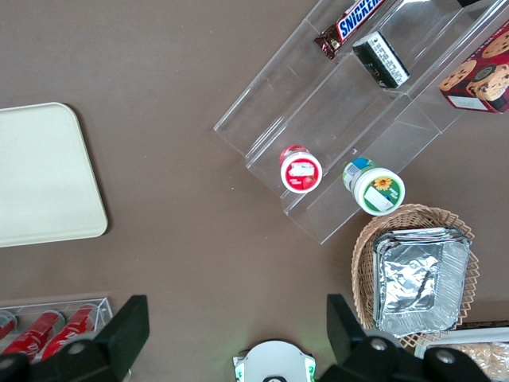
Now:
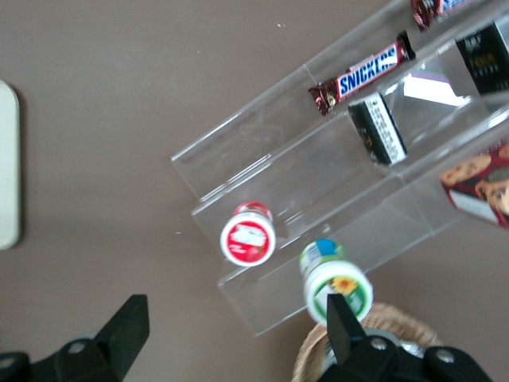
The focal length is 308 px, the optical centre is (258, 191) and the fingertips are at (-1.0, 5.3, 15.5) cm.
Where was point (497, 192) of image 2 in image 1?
[482, 87]
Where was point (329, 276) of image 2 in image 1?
[371, 179]
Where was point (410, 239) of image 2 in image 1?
[424, 142]
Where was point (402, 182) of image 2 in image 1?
[409, 98]
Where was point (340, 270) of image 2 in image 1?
[378, 173]
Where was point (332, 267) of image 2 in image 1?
[371, 173]
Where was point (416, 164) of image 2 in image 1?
[418, 80]
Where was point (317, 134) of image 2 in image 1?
[332, 77]
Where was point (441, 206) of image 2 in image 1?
[443, 109]
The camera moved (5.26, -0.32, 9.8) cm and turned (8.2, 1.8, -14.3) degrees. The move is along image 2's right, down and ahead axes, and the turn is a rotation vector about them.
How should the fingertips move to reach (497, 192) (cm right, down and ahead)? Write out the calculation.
Match in image 1: (482, 87)
Lens distortion: small
Without the rotation = (482, 87) rotated by (-8.2, -1.8, 14.3) degrees = (475, 189)
Disparity in x = 475 - 497 = -22 px
Pixels from centre = 475 - 258 = 217 px
Depth = (focal length * move right - pixels from centre * move ahead) / disparity = (308 * 5.26 - 217 * 9.8) / (-22) = (1620.08 - 2126.6) / (-22) = -506.52 / (-22) = 23.0 cm
Right of the camera ≈ 18.1 cm
Down from the camera ≈ 0.1 cm
Offset = (right, down, depth) - fingertips = (18.1, 0.1, 23.0) - (-1.0, 5.3, 15.5) = (19.1, -5.2, 7.5) cm
Between the fingers? no
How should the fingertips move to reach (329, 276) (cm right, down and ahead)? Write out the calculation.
Match in image 1: (371, 179)
Lens distortion: small
Without the rotation = (371, 179) rotated by (-8.2, -1.8, 14.3) degrees = (355, 250)
Disparity in x = 355 - 329 = 26 px
Pixels from centre = 355 - 258 = 97 px
Depth = (focal length * move right - pixels from centre * move ahead) / disparity = (308 * 5.26 - 97 * 9.8) / 26 = (1620.08 - 950.6) / 26 = 669.48 / 26 = 25.7 cm
Right of the camera = (x - centre x) * depth / focal length = (329 - 258) * 25.7 / 308 = 5.9 cm
Down from the camera = (y - centre y) * depth / focal length = (276 - 191) * 25.7 / 308 = 7.1 cm
Offset = (right, down, depth) - fingertips = (5.9, 7.1, 25.7) - (-1.0, 5.3, 15.5) = (6.9, 1.8, 10.2) cm
Between the fingers? no
